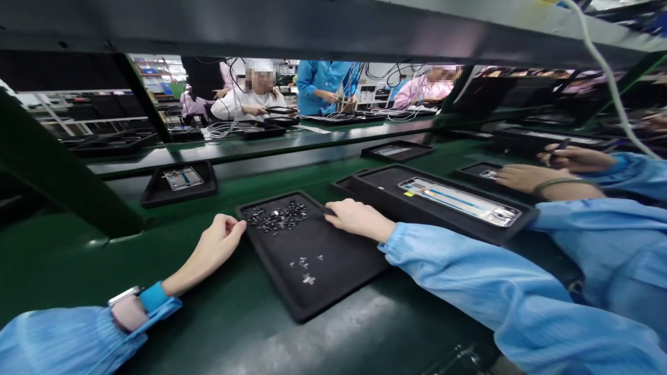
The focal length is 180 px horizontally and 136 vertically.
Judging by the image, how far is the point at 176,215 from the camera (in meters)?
0.285

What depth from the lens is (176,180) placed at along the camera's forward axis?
15.22 inches

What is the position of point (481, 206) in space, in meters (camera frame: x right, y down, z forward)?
(0.223, 0.039, 0.337)

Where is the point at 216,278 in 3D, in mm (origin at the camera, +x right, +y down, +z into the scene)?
(-157, 165, 219)

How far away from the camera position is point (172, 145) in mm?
617

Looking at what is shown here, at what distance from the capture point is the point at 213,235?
0.215m

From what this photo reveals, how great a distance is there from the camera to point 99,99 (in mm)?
1086

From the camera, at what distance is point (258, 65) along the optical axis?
87.8 centimetres

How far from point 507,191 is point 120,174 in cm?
96.6

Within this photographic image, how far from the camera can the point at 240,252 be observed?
0.258 m

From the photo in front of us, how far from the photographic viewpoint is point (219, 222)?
23.6 cm

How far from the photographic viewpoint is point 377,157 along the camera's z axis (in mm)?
658

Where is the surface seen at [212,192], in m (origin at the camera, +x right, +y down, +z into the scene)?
(-0.281, 0.018, 0.370)
